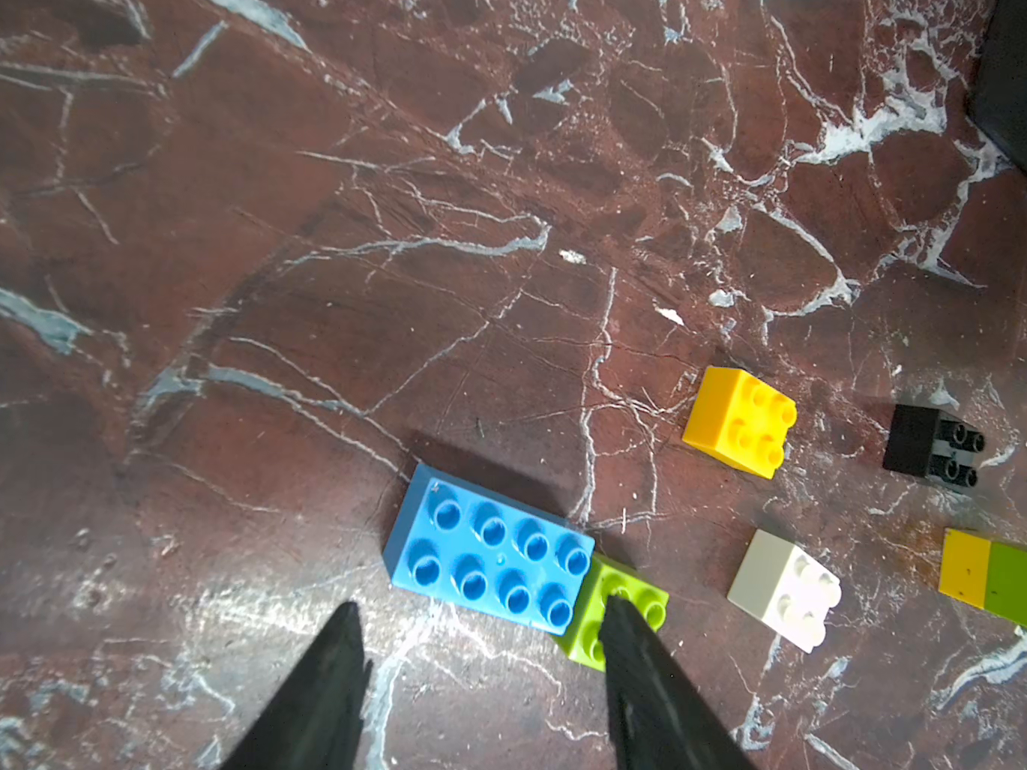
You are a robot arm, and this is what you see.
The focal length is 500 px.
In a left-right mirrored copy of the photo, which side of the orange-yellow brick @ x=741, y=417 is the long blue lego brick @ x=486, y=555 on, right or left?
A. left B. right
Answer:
B
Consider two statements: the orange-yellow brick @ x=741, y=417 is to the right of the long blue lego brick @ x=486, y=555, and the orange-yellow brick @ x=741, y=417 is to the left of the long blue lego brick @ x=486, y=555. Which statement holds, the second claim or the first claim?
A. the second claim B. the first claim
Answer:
B
